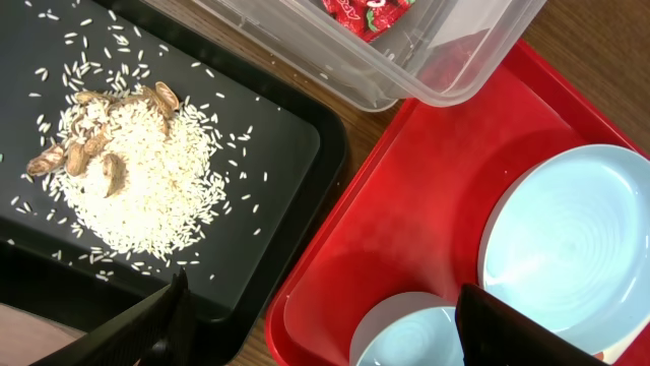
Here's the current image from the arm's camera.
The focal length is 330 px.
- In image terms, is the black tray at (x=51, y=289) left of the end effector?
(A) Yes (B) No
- A
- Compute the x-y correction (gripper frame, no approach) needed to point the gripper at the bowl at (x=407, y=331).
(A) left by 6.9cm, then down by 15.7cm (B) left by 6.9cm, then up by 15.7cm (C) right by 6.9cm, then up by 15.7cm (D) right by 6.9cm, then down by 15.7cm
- D
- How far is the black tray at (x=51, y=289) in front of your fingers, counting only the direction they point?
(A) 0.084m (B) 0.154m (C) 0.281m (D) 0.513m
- A
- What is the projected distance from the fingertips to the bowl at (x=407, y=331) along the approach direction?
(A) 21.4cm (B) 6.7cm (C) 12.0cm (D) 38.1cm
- C
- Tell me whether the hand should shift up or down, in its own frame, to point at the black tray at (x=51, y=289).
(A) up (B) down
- B
